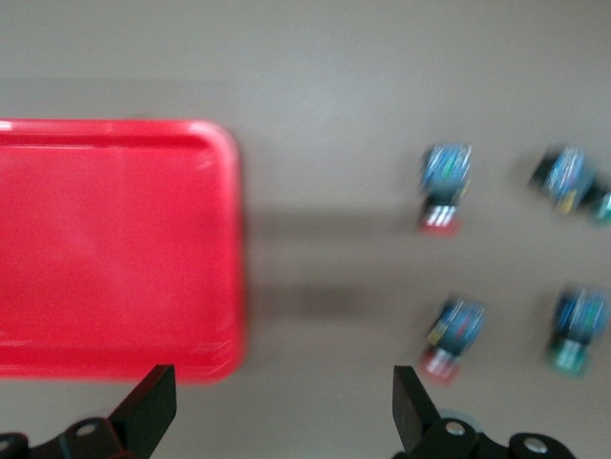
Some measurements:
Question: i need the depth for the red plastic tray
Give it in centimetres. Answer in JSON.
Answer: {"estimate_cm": 38.0}

